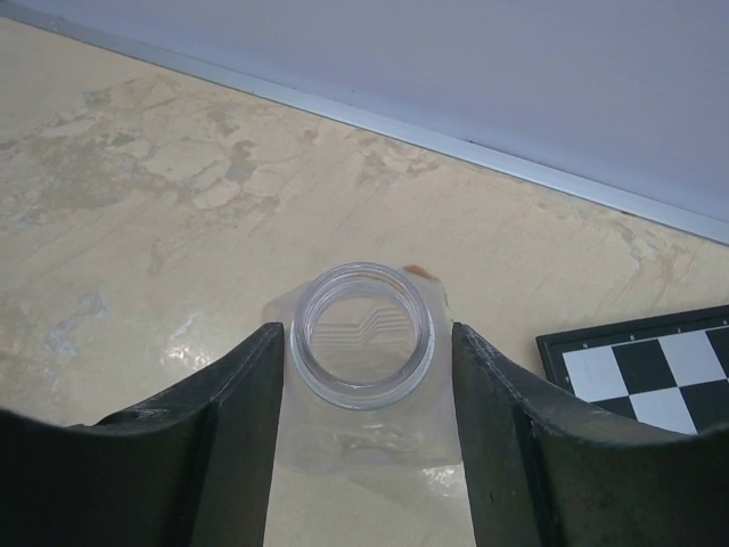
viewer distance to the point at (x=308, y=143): 42.2 cm
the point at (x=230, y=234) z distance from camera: 38.8 cm
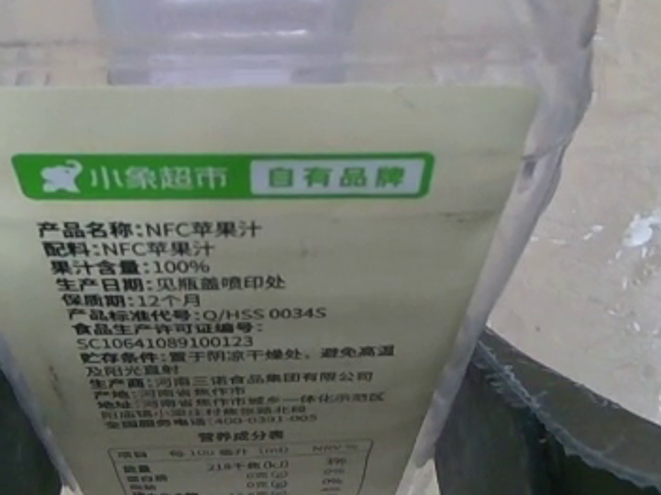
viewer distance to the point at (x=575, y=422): 8.7 cm
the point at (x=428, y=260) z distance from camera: 7.5 cm
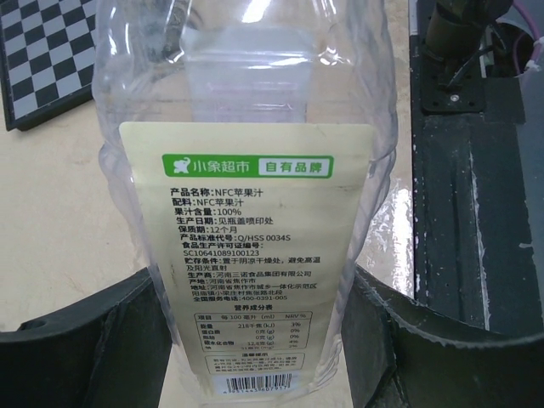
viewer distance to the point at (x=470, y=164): 36.8 cm
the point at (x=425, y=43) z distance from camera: 42.3 cm
